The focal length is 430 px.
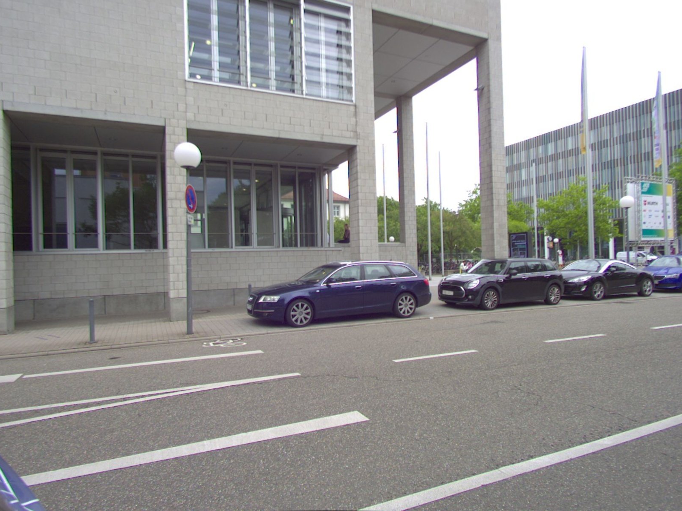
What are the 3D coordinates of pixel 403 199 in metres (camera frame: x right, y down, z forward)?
(2.93, -2.60, 20.24)

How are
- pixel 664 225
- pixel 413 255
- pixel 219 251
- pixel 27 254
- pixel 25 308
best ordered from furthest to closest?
pixel 664 225
pixel 413 255
pixel 219 251
pixel 27 254
pixel 25 308

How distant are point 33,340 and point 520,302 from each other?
12352 millimetres

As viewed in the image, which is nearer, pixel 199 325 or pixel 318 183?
pixel 199 325

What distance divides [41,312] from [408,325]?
9870mm

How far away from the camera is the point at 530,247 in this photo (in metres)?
20.6

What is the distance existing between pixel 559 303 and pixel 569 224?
41593 mm

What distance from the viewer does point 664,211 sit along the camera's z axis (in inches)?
908

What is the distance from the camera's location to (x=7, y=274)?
9.24 meters

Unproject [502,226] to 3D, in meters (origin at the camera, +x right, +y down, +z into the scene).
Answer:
(5.75, -1.02, 15.24)

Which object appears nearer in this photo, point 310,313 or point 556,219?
point 310,313

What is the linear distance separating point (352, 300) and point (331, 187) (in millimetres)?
6917

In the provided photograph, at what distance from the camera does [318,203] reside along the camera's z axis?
50.8ft

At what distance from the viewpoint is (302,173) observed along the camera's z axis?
1529 centimetres

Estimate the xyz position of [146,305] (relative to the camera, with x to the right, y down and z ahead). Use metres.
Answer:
(-5.78, 1.45, 12.51)

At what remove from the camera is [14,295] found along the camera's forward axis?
1109 cm

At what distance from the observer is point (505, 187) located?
15.4m

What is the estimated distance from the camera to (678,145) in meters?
41.5

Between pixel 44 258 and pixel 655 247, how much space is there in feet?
89.2

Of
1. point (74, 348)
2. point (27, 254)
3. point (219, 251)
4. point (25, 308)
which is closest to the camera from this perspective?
point (74, 348)

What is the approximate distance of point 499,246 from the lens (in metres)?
15.2

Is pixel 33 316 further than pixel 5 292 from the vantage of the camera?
Yes

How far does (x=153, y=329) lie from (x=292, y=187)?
960cm
